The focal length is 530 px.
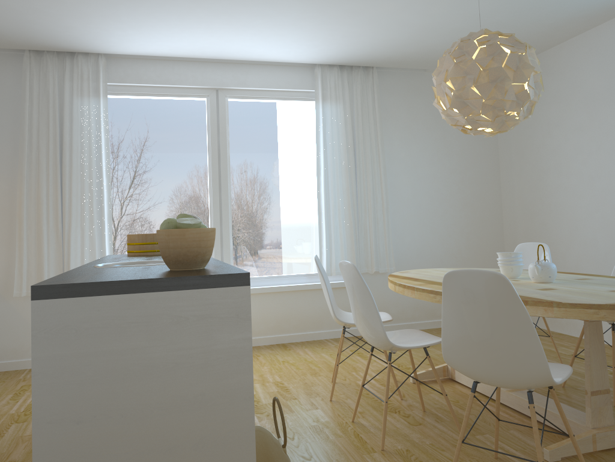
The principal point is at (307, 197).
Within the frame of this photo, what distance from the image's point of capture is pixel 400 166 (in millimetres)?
5543

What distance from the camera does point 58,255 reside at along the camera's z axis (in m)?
4.53

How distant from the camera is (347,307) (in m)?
5.28

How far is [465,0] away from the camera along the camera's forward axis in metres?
3.91

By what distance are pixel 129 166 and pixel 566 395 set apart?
3.92 m

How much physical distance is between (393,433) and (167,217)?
299 cm

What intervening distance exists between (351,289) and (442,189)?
3180 mm

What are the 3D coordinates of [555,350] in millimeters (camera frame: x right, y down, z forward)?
(1848, 1137, 3956)

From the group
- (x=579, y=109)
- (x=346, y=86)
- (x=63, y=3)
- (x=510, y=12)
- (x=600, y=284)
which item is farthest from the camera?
(x=346, y=86)

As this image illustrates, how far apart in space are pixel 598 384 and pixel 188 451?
6.48 ft

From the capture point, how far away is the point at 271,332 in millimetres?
5055

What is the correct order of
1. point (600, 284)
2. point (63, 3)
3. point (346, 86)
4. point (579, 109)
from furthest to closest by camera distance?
1. point (346, 86)
2. point (579, 109)
3. point (63, 3)
4. point (600, 284)

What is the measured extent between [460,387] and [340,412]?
902 mm

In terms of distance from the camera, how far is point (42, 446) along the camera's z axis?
4.67 ft

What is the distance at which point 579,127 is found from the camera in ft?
15.6

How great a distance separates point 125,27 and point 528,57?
2967 millimetres

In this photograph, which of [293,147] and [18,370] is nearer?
[18,370]

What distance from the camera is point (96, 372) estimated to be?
1.47 metres

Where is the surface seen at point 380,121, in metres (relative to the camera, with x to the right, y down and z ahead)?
(0.75, -0.77, 5.44)

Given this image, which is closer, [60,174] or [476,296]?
[476,296]

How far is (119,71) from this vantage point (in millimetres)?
4841

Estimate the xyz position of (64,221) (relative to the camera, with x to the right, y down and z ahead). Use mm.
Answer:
(-2068, 201, 4526)

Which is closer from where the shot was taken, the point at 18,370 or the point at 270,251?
the point at 18,370
